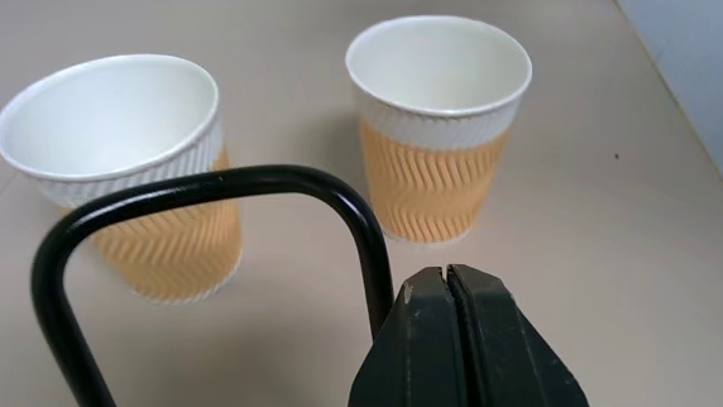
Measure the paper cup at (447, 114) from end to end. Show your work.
Actual size ≈ 9.8 cm
Opposite edges: (430, 16), (468, 229)
Apparent size = sqrt((468 - 430)^2 + (229 - 16)^2) = 216 px
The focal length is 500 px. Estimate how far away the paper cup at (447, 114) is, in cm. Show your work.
Depth = focal length * actual size / apparent size = 500 * 9.8 / 216 = 22.7 cm
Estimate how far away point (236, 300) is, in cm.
22.3
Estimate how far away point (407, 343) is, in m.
0.068
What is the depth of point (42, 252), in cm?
9.7
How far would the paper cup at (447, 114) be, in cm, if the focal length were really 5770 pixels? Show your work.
Depth = focal length * actual size / apparent size = 5770 * 9.8 / 216 = 261.8 cm
